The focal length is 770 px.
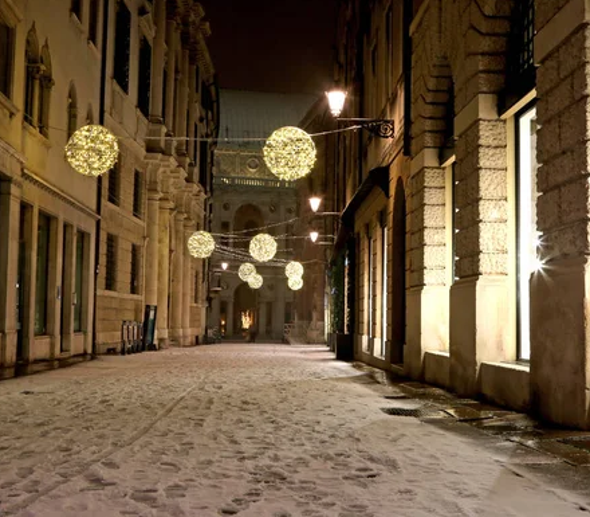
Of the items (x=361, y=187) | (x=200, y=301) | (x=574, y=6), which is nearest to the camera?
(x=574, y=6)

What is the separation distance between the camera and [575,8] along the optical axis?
684cm

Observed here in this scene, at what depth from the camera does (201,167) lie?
47290 millimetres

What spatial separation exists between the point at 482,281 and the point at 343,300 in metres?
19.1

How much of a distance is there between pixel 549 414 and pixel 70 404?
209 inches

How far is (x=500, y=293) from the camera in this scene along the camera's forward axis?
384 inches

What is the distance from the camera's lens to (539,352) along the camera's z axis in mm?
7405

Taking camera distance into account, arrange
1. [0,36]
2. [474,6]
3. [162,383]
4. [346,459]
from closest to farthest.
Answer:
[346,459] → [474,6] → [162,383] → [0,36]

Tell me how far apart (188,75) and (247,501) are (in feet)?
122

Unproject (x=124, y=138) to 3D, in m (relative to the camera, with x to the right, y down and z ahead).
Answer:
(-5.98, -4.17, 26.86)

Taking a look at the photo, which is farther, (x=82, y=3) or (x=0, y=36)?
(x=82, y=3)

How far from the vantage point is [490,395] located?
9.39 m

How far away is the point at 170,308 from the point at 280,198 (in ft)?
117

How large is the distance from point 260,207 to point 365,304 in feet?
161

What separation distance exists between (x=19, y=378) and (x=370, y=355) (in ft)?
31.8

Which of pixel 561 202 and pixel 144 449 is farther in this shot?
pixel 561 202

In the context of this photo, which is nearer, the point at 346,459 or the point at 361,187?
the point at 346,459

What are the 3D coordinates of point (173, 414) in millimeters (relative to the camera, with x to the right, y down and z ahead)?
(-1302, 1668, 8281)

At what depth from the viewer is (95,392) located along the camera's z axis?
10.6 metres

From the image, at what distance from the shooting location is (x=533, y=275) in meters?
7.71

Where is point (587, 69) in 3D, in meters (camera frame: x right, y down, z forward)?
(2.49, -1.61, 6.65)

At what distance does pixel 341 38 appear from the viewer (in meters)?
34.5

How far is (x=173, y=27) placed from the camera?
35090 mm
